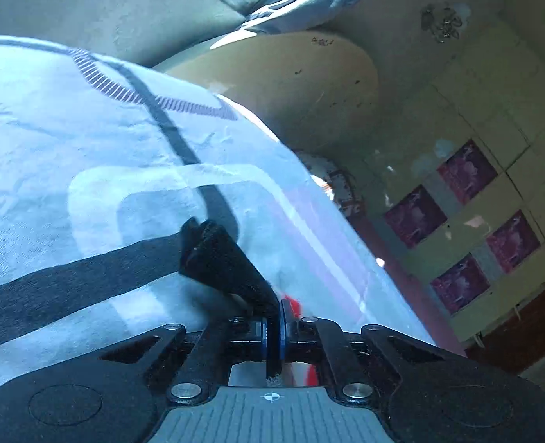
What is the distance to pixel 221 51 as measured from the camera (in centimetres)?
64.5

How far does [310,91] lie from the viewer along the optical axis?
1.080 metres

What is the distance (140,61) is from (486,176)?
8.254ft

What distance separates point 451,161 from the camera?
2089 mm

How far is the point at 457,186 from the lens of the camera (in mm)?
2097

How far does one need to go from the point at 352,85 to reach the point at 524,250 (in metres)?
2.107

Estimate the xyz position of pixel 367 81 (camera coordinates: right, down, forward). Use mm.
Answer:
(472, -708, 1299)

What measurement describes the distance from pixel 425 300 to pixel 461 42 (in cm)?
205.4

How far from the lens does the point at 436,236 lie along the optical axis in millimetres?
2228

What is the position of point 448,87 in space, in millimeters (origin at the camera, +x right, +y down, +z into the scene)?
(1492, -1162, 1988)

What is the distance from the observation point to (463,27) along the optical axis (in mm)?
1058

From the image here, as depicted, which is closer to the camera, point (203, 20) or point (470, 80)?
point (203, 20)

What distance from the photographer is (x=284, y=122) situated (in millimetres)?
1168

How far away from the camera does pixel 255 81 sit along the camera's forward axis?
83.4 cm

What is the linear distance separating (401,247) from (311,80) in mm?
1840

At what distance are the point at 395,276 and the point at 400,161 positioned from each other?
1154 millimetres

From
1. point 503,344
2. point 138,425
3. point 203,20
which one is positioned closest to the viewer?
point 138,425

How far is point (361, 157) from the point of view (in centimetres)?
243.8

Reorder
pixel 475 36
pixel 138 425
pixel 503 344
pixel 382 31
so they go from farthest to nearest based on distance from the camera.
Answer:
pixel 503 344
pixel 475 36
pixel 382 31
pixel 138 425

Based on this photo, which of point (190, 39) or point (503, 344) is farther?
point (503, 344)

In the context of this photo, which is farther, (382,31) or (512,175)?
(512,175)

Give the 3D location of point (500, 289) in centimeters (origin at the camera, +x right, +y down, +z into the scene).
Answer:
(204.1, 57.5, 198.0)

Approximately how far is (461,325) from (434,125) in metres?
1.807
